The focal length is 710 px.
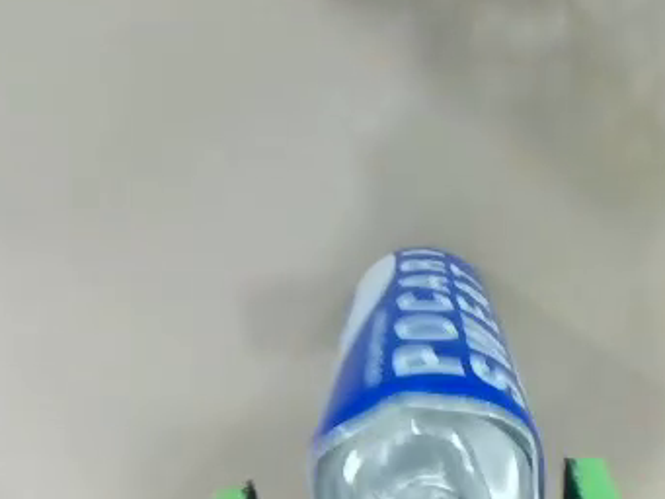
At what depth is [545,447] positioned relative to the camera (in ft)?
0.868

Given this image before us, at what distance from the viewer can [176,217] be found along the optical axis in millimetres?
258

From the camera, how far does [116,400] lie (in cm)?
27.9

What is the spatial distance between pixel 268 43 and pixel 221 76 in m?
0.020

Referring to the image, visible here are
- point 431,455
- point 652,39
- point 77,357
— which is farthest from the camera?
point 77,357

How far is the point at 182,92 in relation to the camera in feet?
0.812

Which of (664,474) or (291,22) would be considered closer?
(291,22)

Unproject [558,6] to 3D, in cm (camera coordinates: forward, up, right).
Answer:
(22.7, 8.5, 7.7)

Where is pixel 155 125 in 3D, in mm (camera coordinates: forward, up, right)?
(251, 45, -65)

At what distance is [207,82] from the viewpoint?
0.246 m

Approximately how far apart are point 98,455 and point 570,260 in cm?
21.0

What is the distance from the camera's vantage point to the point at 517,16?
22.9cm

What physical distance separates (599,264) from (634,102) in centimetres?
6.0

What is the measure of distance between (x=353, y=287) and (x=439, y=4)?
10.5 cm

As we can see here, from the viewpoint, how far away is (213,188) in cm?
25.5

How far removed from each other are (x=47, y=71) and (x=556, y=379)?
227 millimetres

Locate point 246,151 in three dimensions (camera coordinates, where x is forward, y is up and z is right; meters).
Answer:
(0.250, 0.035, -0.031)

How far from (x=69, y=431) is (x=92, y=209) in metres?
0.099

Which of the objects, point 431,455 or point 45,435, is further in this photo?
point 45,435

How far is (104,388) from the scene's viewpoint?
0.279m

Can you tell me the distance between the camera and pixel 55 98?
25.3 cm

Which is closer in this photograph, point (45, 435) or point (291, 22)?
point (291, 22)

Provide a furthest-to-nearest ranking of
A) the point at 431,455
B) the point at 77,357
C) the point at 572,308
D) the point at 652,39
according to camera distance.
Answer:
1. the point at 77,357
2. the point at 572,308
3. the point at 652,39
4. the point at 431,455
